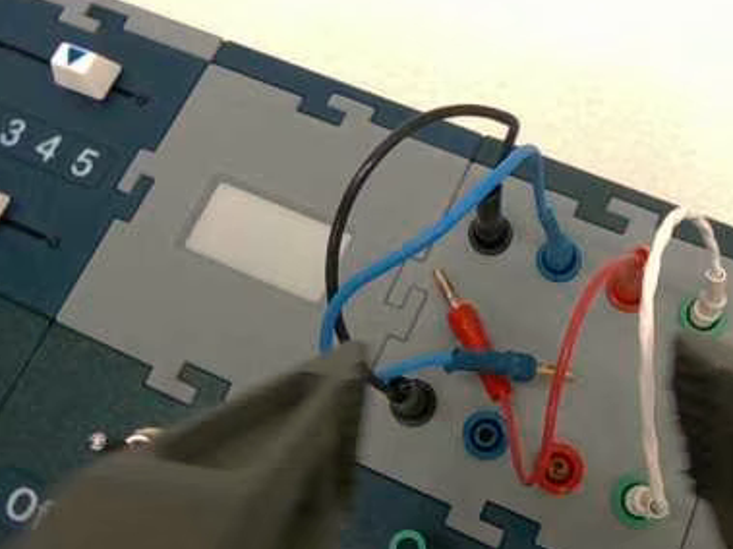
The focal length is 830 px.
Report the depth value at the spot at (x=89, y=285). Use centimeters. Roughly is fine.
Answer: 27 cm.
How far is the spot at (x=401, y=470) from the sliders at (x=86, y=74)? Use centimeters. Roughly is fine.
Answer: 16 cm.
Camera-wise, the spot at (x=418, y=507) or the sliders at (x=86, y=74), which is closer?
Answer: The spot at (x=418, y=507).
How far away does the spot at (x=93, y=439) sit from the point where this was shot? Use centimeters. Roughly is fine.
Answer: 26 cm.
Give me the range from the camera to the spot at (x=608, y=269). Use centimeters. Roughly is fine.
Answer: 24 cm.
